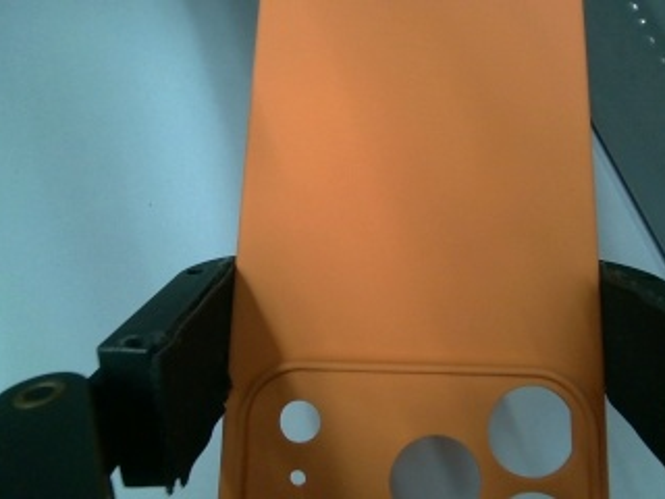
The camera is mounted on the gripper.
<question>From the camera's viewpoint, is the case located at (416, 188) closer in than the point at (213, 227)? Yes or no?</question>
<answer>Yes.</answer>
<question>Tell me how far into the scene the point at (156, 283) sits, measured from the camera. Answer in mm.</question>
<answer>~150 millimetres.</answer>
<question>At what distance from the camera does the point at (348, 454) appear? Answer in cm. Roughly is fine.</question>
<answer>~7 centimetres.</answer>
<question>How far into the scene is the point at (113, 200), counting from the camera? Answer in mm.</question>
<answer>~159 millimetres.</answer>
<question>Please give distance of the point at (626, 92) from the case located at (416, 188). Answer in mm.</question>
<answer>~117 millimetres.</answer>
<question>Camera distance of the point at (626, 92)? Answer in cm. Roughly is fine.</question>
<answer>~15 centimetres.</answer>
